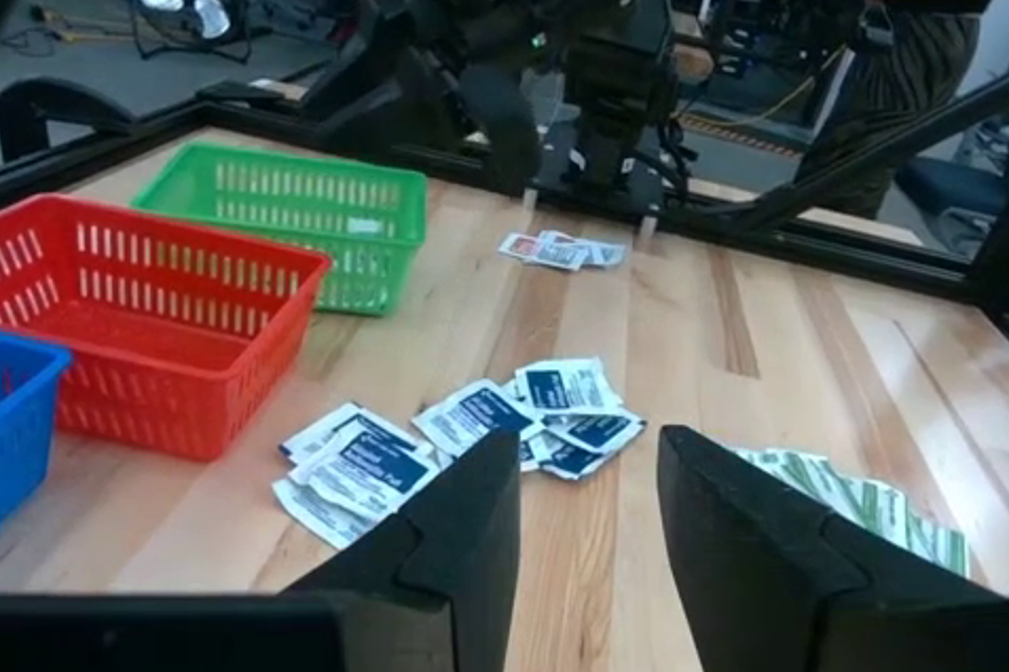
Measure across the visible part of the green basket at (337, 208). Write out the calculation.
Real size ~ 15.0 cm
Edge pixels: (133, 201), (417, 249)
Size in the image = sqrt((417 - 133)**2 + (249 - 201)**2) = 288 px
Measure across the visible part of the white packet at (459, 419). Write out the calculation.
Real size ~ 5.7 cm
Edge pixels: (419, 430), (526, 403)
Size in the image = sqrt((526 - 419)**2 + (430 - 403)**2) = 110 px
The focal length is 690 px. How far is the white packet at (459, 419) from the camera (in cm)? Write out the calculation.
Distance = focal length * real size / size in the image = 690 * 5.7 / 110 = 35.8 cm
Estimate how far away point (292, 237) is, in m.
0.375
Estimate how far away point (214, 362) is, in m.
0.345
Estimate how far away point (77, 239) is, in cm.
35.0
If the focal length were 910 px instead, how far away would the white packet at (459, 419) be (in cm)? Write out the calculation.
Distance = focal length * real size / size in the image = 910 * 5.7 / 110 = 47.2 cm
